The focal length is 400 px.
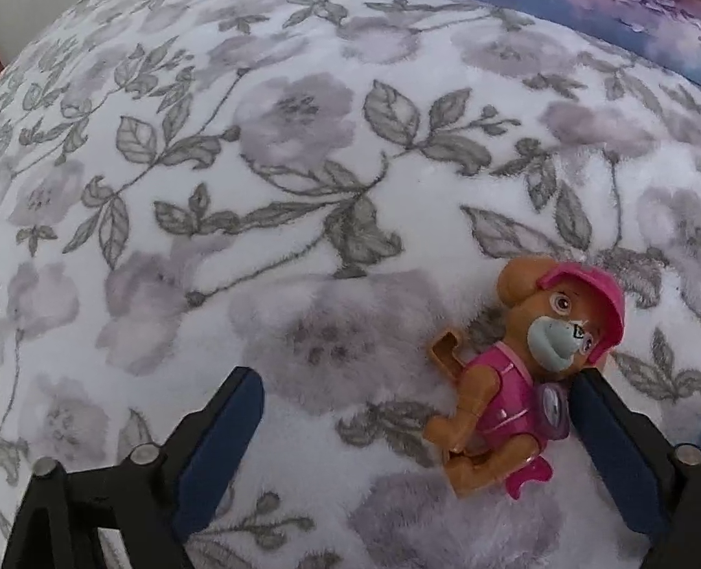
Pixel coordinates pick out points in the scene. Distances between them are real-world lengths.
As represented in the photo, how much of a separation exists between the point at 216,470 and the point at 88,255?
0.14 metres

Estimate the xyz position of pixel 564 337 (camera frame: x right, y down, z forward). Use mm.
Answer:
(59, 16, 99)

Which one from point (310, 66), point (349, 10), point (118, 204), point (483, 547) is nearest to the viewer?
point (483, 547)

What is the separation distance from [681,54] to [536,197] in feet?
0.65

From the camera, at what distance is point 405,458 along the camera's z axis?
0.12 meters

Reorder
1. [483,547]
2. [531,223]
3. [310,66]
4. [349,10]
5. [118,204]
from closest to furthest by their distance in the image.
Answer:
[483,547] → [531,223] → [118,204] → [310,66] → [349,10]

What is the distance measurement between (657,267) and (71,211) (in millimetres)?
294

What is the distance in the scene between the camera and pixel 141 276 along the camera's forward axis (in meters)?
0.16

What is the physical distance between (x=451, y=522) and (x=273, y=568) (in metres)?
0.06

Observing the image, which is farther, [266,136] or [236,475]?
[266,136]

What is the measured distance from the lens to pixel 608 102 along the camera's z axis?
0.17 meters

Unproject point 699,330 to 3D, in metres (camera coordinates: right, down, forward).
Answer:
(0.144, 0.022, 0.118)

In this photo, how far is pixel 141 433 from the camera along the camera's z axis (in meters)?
0.13

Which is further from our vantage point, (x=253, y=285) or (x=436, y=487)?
(x=253, y=285)

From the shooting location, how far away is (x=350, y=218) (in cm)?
15.7

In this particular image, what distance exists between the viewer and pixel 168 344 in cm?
14.2

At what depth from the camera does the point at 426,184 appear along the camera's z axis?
160 mm

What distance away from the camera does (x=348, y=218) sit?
15.7 cm

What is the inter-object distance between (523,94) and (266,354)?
179 millimetres

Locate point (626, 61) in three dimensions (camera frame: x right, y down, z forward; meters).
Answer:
(0.182, -0.153, 0.190)

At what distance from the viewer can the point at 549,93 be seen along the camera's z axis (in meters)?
0.18

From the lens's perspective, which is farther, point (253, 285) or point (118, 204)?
point (118, 204)

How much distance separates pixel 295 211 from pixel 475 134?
0.295 feet
